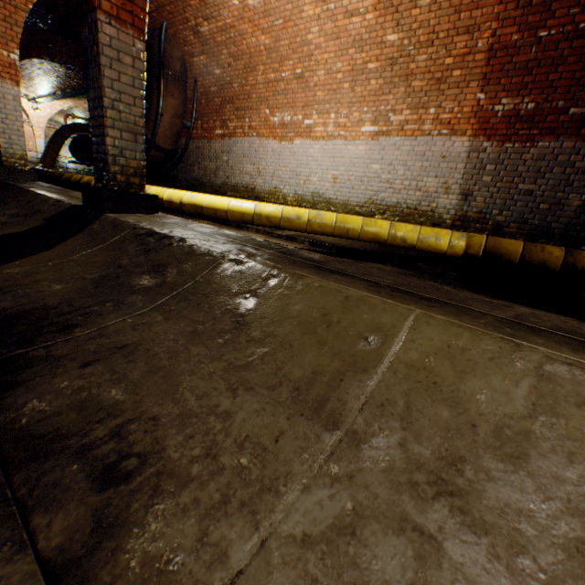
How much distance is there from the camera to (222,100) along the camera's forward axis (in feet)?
28.2

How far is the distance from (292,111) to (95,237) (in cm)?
642

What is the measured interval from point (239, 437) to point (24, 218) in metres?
4.10

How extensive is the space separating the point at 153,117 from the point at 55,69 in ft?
29.7

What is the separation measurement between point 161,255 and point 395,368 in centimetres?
181

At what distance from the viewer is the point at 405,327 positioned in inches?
49.9

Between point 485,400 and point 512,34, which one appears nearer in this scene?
point 485,400

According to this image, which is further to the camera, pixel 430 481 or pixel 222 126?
pixel 222 126

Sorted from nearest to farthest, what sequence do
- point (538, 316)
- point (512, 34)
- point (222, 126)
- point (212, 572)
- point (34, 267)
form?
point (212, 572) < point (538, 316) < point (34, 267) < point (512, 34) < point (222, 126)

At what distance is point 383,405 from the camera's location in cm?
102

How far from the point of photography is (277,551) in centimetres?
66

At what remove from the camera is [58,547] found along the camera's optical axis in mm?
632

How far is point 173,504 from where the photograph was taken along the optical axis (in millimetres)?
736

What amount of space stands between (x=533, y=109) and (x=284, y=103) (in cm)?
521

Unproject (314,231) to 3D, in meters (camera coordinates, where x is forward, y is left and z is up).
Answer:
(5.19, -0.40, 1.08)

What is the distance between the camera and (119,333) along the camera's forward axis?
143cm

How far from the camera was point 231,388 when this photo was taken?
1118 mm

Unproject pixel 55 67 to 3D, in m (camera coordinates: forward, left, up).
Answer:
(12.73, 10.32, 9.80)

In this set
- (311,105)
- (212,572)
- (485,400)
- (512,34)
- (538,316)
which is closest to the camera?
(212,572)

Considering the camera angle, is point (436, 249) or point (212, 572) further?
point (436, 249)

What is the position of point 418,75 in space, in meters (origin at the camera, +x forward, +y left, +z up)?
(5.48, -2.35, 4.06)

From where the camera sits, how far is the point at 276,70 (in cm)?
711

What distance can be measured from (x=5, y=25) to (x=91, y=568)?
8.92 m
